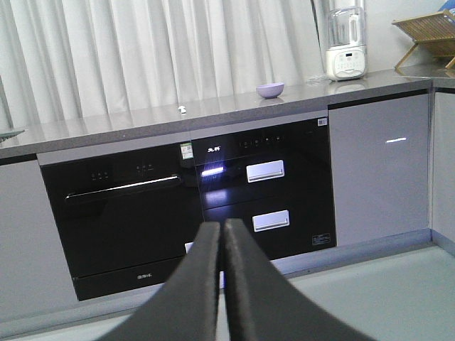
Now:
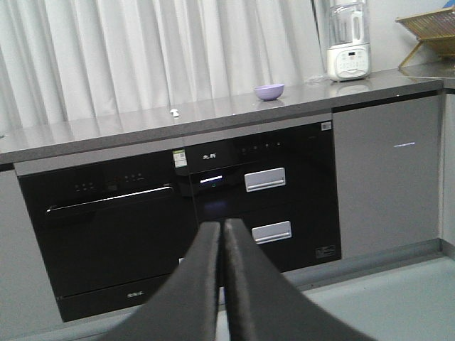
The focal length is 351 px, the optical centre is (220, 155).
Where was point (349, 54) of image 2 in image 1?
[346, 55]
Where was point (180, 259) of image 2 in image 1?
[186, 244]
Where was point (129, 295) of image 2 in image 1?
[139, 277]
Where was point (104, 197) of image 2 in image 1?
[117, 185]
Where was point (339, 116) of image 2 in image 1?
[334, 113]
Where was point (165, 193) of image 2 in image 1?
[173, 182]
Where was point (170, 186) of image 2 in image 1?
[177, 176]
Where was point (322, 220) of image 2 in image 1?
[318, 210]
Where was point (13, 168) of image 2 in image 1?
[36, 158]
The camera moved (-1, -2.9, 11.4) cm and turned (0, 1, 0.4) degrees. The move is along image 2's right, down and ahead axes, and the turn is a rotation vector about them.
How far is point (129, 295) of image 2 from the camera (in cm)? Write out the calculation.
Same point in image 1: (139, 277)
Lens distortion: small
With the camera's turn undone = (139, 277) rotated by (0, -1, -0.4) degrees = (133, 278)
Parallax in y = 278 - 295 = -17 px
Pixels from centre = 278 - 155 = 123 px
Depth = (focal length * move down - pixels from centre * move ahead) / parallax = (351 * (-2.9) - 123 * 11.4) / (-17) = (-1017.9 - 1402.2) / (-17) = -2420.1 / (-17) = 142.4 cm
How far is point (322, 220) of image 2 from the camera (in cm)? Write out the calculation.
Same point in image 1: (318, 210)
Lens distortion: small
With the camera's turn undone = (318, 210) rotated by (0, -1, -0.4) degrees = (312, 209)
Parallax in y = 209 - 220 = -11 px
Pixels from centre = 209 - 155 = 54 px
Depth = (focal length * move down - pixels from centre * move ahead) / parallax = (351 * (-2.9) - 54 * 11.4) / (-11) = (-1017.9 - 615.6) / (-11) = -1633.5 / (-11) = 148.5 cm
